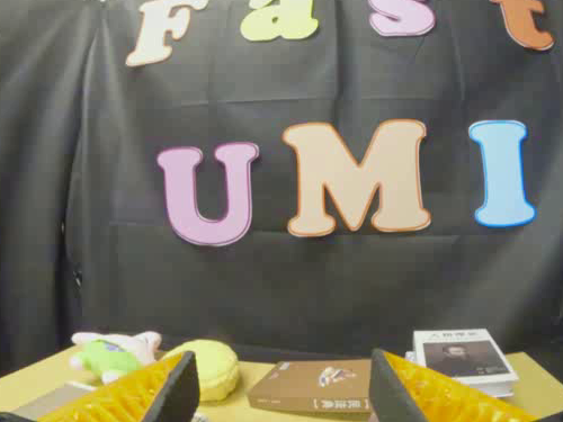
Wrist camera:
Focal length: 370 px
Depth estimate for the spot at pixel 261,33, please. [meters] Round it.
0.94 meters
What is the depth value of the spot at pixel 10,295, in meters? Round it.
0.90 meters
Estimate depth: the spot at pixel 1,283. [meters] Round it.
0.88 meters
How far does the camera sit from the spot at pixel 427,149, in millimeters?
851 millimeters
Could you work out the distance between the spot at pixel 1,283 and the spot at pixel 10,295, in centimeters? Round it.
5 centimeters
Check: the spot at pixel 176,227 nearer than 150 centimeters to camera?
Yes
